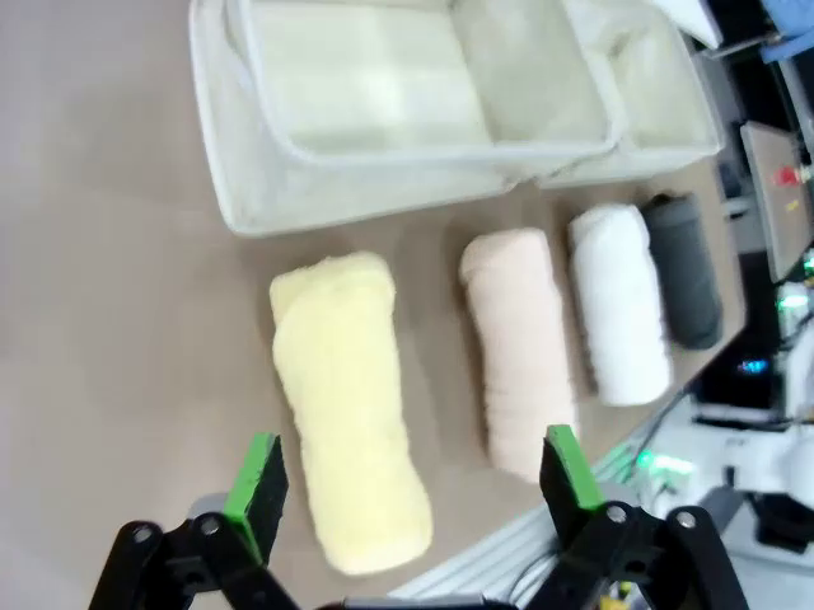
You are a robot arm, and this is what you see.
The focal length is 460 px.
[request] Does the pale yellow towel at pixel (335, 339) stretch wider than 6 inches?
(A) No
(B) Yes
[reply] (A) No
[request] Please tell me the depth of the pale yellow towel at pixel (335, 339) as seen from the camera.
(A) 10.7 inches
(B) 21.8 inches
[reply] (A) 10.7 inches
